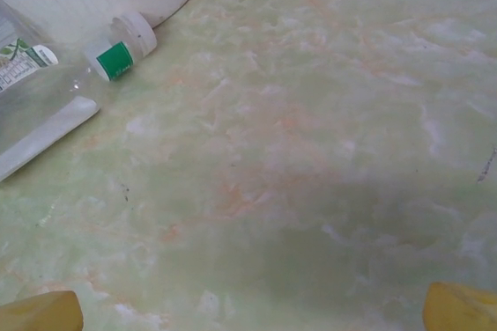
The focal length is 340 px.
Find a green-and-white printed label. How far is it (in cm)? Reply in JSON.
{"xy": [115, 60], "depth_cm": 29.6}
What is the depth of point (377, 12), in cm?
29.1
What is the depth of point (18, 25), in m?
0.333
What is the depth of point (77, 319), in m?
0.094
